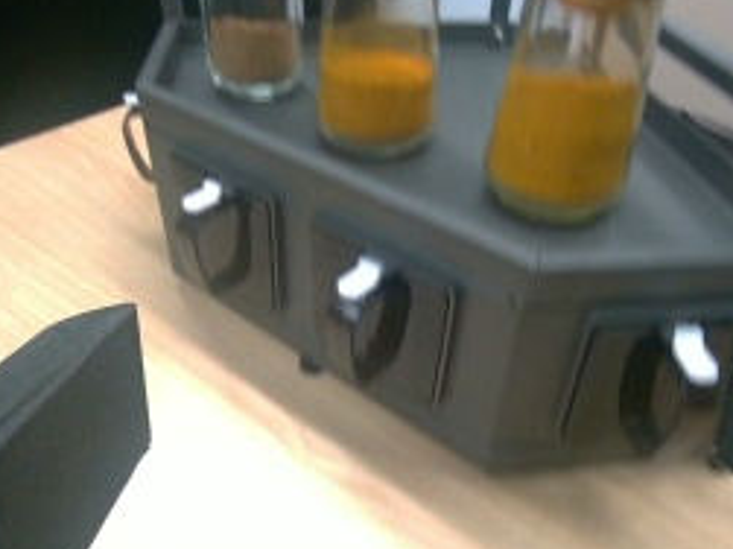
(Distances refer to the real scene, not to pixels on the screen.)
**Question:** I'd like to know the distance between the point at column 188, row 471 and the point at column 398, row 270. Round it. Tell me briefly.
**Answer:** They're about 15 centimeters apart.

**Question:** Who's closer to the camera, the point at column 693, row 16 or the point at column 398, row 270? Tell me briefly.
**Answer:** I'd say the point at column 398, row 270.

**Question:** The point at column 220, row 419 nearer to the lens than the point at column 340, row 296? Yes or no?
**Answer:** no

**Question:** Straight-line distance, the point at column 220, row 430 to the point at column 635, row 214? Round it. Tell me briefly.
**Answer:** Best guess: 24 centimeters.

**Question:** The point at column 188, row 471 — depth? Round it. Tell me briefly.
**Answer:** 32 centimeters, roughly.

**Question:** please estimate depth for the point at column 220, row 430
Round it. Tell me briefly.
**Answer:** It's about 34 centimeters away.

